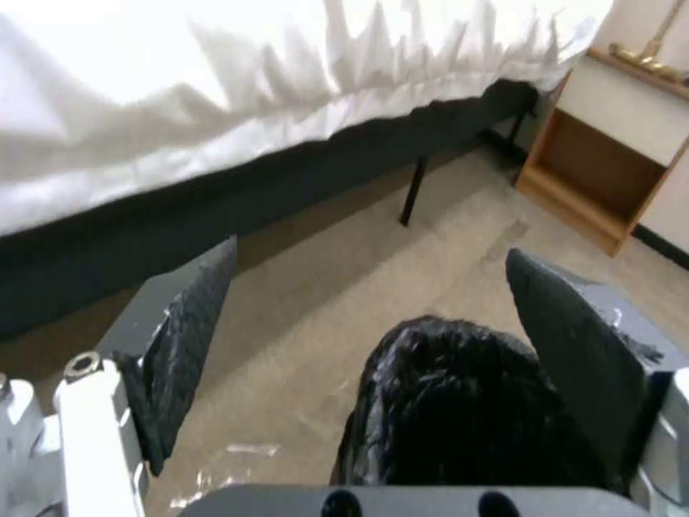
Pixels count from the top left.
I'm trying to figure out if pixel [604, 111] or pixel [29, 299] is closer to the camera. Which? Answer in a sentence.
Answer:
Pixel [29, 299] is closer.
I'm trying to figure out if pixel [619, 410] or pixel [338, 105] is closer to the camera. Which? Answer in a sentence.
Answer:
Pixel [619, 410] is closer.
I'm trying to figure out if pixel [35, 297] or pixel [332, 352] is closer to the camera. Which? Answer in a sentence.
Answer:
Pixel [35, 297] is closer.
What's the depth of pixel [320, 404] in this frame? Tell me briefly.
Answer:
22.8 inches from the camera.
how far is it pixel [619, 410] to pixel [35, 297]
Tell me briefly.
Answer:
About 15.0 inches, straight-line.
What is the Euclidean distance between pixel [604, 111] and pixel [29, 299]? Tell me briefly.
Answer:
roughly 59.8 inches
